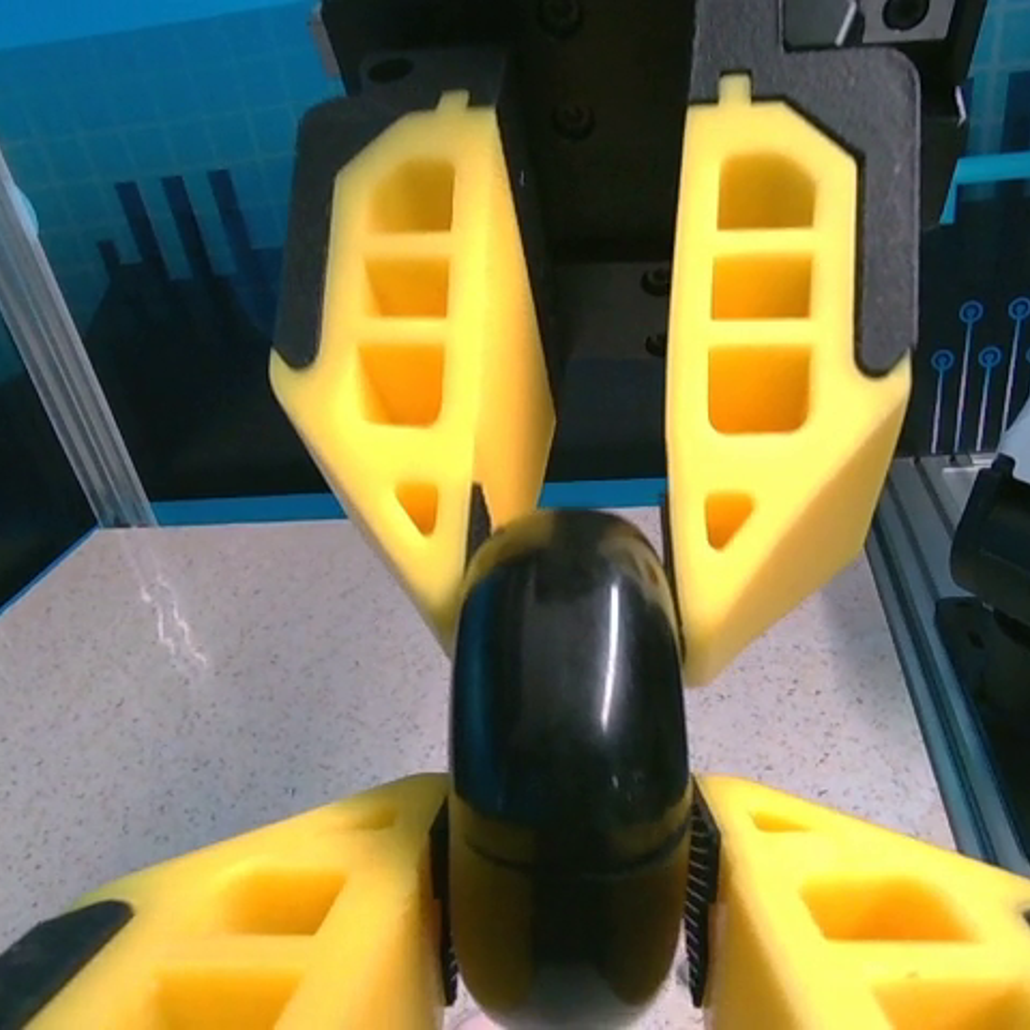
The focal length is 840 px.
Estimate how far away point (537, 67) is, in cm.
11.4
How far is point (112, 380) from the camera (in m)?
0.801
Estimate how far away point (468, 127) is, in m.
0.098
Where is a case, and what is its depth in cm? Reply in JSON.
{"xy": [569, 752], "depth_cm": 6.0}
